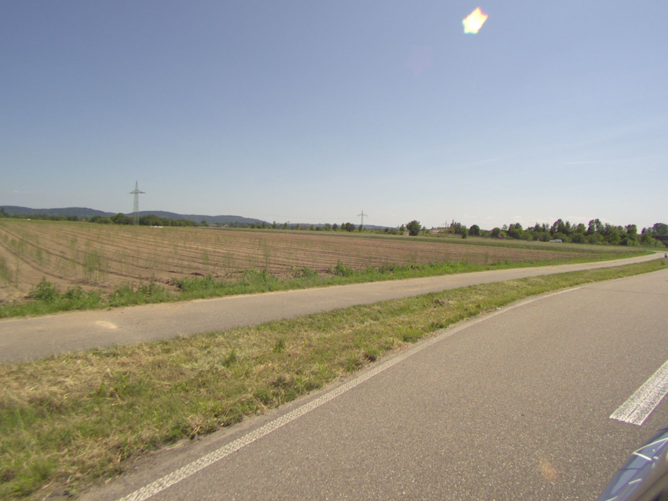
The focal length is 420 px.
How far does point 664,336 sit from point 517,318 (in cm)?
236

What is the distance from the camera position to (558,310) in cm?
1021

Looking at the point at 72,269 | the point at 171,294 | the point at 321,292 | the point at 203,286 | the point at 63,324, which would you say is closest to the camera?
the point at 63,324

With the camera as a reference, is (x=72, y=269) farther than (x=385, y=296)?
Yes

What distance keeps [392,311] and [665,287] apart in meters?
12.7

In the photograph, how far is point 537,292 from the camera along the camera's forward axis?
1349cm

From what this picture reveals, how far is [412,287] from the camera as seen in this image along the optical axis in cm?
1391

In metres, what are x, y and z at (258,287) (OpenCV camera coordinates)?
(-2.13, 1.01, 11.71)

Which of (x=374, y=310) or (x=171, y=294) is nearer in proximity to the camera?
(x=374, y=310)

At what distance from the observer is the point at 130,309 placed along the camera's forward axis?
8.41 meters

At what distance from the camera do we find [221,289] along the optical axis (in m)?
11.3

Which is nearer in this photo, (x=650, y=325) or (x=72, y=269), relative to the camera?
(x=650, y=325)

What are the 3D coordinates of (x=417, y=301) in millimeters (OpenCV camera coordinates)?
(2097, 1253, 10890)

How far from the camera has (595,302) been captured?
11559 mm

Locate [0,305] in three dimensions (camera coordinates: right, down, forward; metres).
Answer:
(-6.47, 1.03, 7.79)

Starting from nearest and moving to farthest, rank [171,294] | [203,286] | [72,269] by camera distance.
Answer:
1. [171,294]
2. [203,286]
3. [72,269]

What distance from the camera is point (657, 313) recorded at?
10012 millimetres

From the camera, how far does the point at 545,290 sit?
14.1 m

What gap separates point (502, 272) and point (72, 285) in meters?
19.3

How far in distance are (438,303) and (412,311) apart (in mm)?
1637

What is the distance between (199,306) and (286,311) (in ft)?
6.29

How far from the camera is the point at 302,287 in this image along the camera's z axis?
503 inches

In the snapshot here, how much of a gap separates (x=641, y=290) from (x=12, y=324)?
17.8 meters
